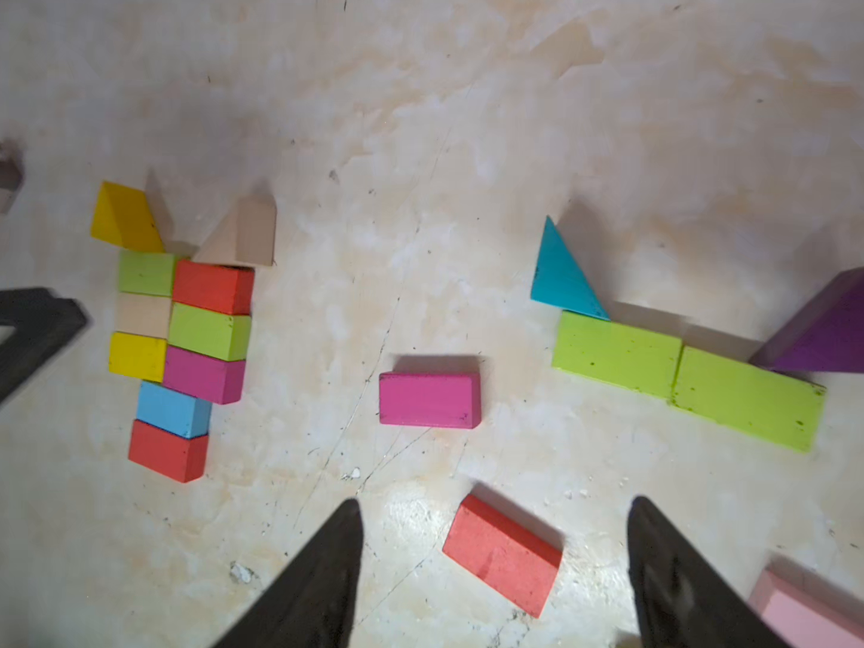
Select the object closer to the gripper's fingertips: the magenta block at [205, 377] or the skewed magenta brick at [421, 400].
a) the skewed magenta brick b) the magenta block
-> a) the skewed magenta brick
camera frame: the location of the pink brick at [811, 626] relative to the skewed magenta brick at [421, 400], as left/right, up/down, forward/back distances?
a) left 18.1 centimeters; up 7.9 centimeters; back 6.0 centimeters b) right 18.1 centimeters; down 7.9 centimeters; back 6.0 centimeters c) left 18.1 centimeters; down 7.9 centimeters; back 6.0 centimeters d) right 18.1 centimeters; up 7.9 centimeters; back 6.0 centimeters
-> b) right 18.1 centimeters; down 7.9 centimeters; back 6.0 centimeters
